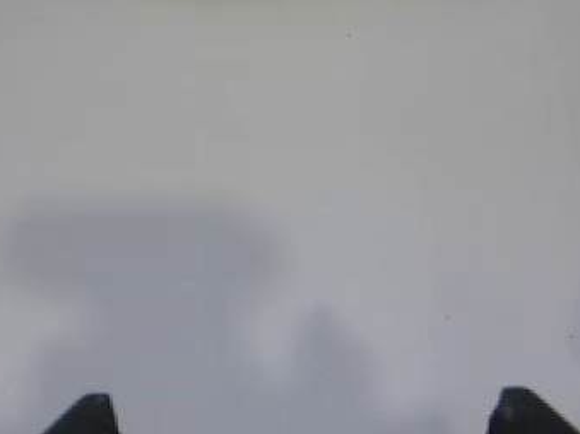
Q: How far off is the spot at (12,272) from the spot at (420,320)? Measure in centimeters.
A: 14.4
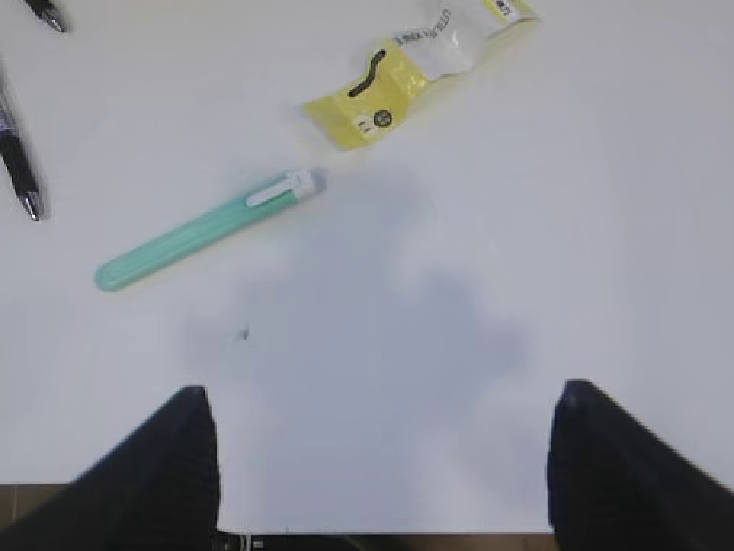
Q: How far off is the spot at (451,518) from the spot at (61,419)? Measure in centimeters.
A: 20.4
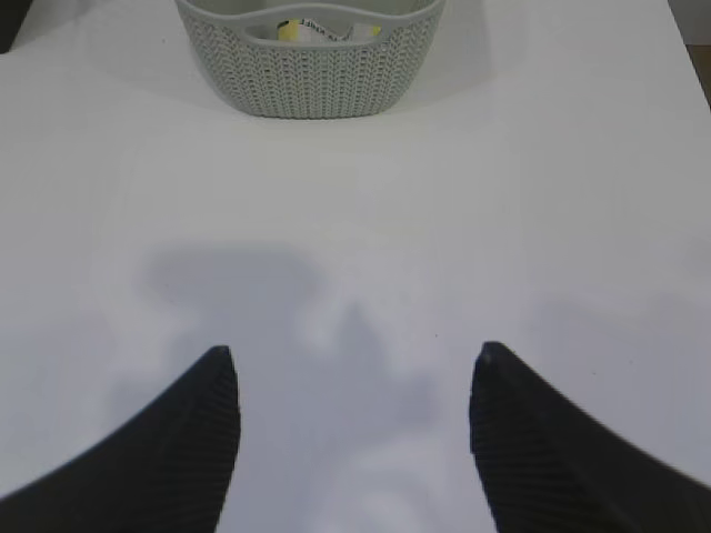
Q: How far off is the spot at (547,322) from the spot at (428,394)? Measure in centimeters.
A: 8.0
